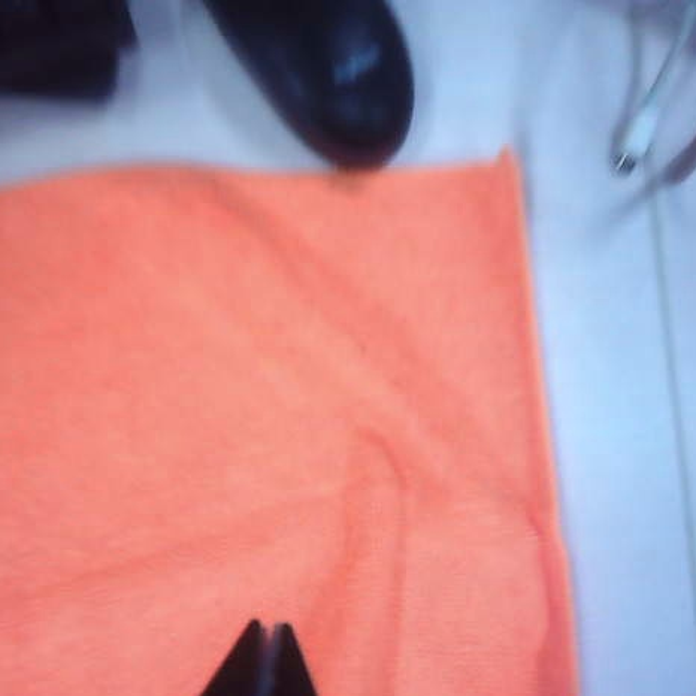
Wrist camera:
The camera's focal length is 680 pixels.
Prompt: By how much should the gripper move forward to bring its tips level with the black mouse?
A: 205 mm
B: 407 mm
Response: A

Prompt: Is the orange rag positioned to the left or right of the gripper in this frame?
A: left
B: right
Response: A

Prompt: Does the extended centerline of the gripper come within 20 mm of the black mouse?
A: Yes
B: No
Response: B

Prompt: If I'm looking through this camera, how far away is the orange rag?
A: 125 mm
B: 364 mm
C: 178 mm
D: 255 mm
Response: D

